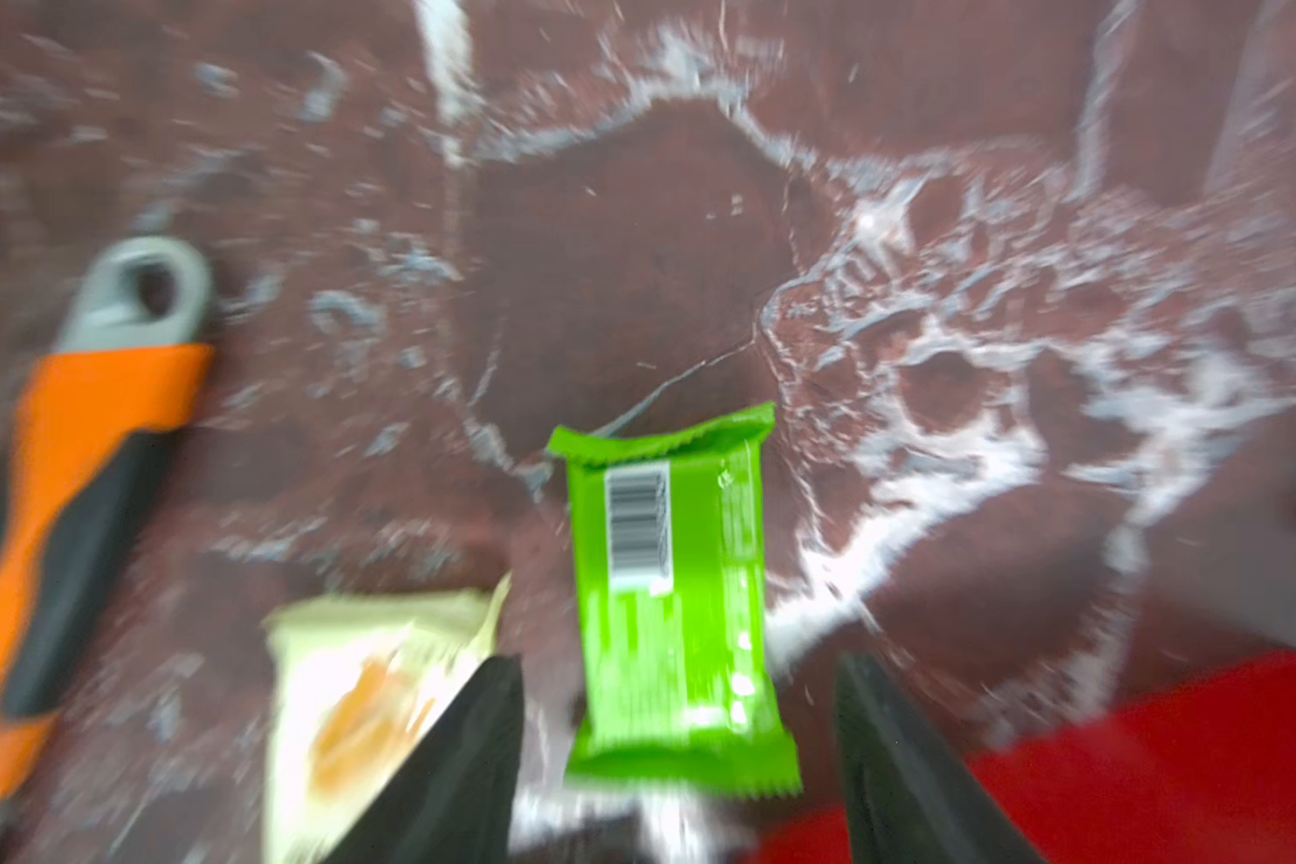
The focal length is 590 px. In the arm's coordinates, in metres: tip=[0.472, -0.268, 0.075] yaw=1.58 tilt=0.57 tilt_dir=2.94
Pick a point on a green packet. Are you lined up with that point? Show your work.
Green packet: pixel (671, 550)
Where the gripper would land: (653, 598)
Gap right in the image ≈ 0.004 m
Gap up in the image ≈ 0.010 m
Image right, in the arm's axes = (cos(yaw), sin(yaw)) = (cos(1.58), sin(1.58)) = (-0.009, 1.000)
Image up, in the arm's axes = (-sin(yaw), cos(yaw)) = (-1.000, -0.009)
Move = gap right · image right + gap up · image up = 0.004 · (-0.009, 1.000) + 0.010 · (-1.000, -0.009) = (-0.010, 0.004) m
Goal = tip + move = (0.472, -0.268) + (-0.010, 0.004) = (0.462, -0.264) m
Distance to move = √((-0.010)² + 0.004²) = 0.011 m
Lined up (within 0.02 m)? 0.011 < 0.02, so yes
